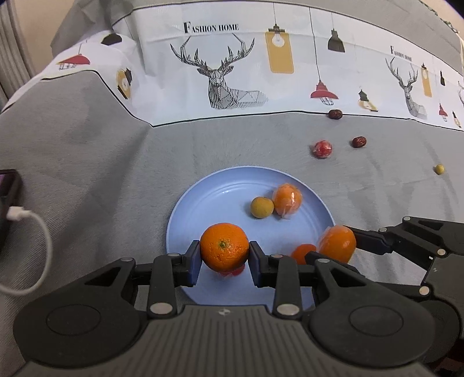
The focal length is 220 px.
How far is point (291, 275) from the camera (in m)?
0.08
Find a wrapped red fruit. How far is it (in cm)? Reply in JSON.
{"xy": [322, 148], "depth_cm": 33.1}
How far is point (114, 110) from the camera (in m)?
0.28
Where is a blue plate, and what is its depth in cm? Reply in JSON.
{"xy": [203, 200], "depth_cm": 27.0}
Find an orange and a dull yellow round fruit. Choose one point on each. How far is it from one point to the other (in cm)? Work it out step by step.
Orange: pixel (224, 250), depth ≈ 13.1 cm
Dull yellow round fruit: pixel (262, 206), depth ≈ 25.7 cm
Offset in the image plane ≈ 4.8 cm
Depth offset = 25.7 − 13.1 = 12.6 cm
Distance = √(offset in the image plane² + depth offset²) = √(4.8² + 12.6²) = 13.5 cm
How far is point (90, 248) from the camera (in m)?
0.19
